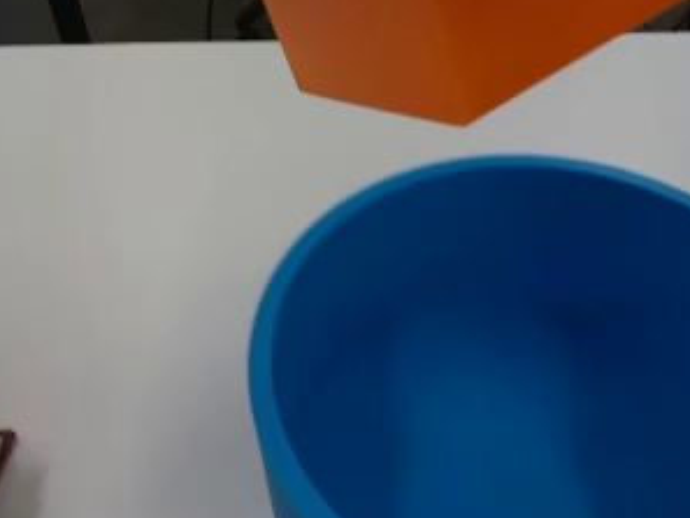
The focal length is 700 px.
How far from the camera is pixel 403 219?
240mm

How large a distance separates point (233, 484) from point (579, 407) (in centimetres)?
14.0

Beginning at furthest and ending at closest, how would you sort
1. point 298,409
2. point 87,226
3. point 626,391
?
point 87,226, point 626,391, point 298,409

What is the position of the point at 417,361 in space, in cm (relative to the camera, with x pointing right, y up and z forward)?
(2.9, -4.1, 27.9)

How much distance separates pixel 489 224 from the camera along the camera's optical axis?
0.835ft

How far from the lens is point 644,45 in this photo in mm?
482

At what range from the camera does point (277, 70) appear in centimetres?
46.9

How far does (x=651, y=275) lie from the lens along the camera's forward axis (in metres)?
0.25

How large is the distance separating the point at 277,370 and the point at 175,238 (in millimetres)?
191

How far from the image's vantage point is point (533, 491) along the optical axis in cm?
26.7

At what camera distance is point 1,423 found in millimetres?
302

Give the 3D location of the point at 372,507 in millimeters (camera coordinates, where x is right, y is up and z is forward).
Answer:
(10, -90, 255)

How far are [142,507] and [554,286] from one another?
7.14 inches

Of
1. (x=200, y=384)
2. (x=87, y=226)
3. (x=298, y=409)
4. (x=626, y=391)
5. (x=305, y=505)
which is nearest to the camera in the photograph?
(x=305, y=505)

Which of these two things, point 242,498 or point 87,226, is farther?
point 87,226

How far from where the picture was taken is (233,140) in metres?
0.42

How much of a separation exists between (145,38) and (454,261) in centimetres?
216.7

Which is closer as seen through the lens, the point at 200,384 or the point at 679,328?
the point at 679,328

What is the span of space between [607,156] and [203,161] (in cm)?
23.2

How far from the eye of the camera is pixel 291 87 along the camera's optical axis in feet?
1.50

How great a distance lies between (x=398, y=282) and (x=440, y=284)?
2.0 cm

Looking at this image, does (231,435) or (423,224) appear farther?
(231,435)

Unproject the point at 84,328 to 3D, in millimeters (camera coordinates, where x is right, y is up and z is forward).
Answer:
(-122, -33, 333)
